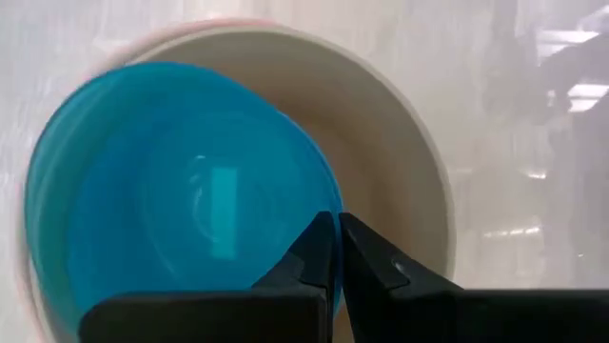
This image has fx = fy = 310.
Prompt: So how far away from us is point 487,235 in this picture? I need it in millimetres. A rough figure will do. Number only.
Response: 255

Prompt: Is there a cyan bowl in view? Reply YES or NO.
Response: YES

